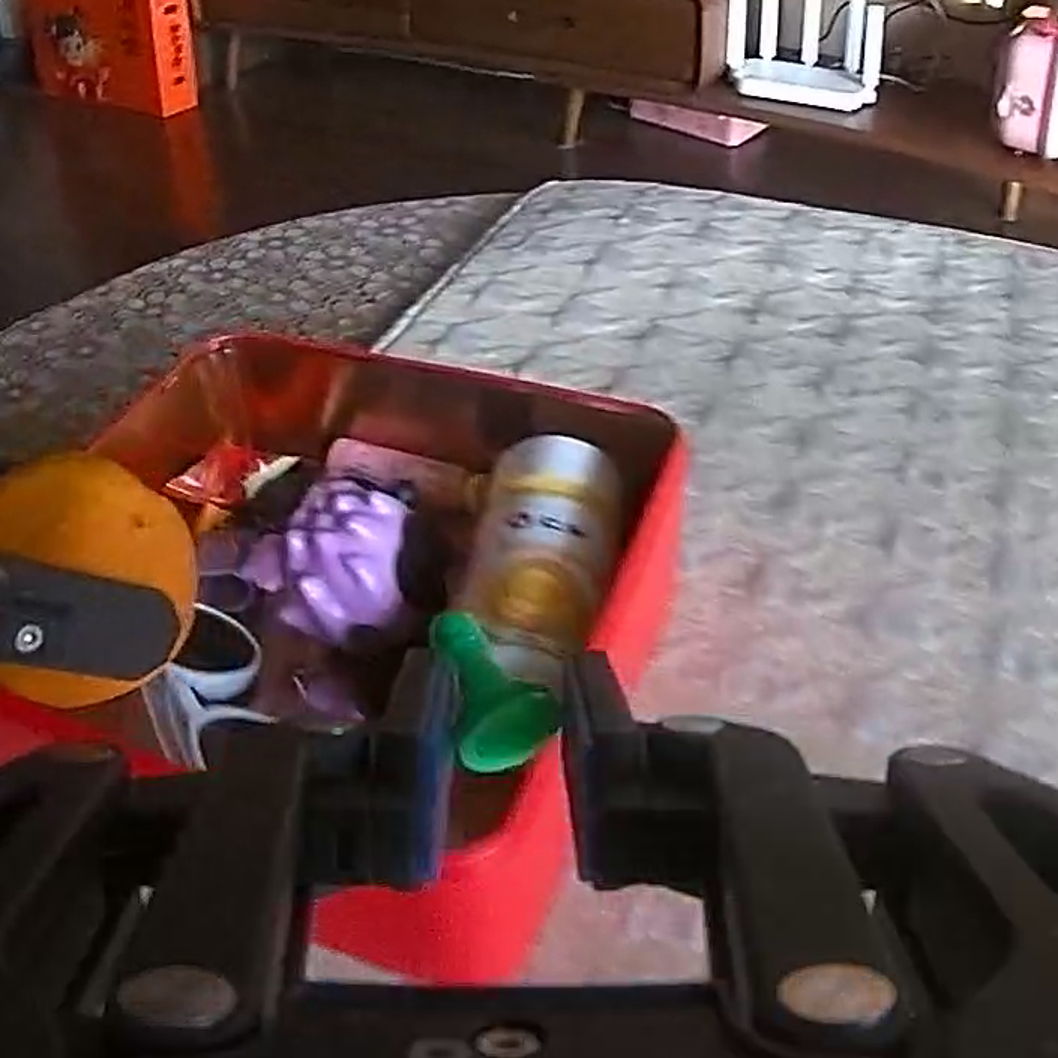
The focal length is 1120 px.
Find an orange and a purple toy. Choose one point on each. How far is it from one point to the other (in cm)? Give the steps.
Orange: at (71, 512), depth ≈ 19.6 cm
Purple toy: at (329, 566), depth ≈ 32.0 cm
Gap across the image ≈ 3.9 cm
Depth gap = 32.0 - 19.6 = 12.4 cm
Distance = √(gap across the image² + depth gap²) = √(3.9² + 12.4²) = 13.0 cm
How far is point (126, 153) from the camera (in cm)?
206.4
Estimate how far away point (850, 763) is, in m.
0.312
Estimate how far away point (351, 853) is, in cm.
9.5
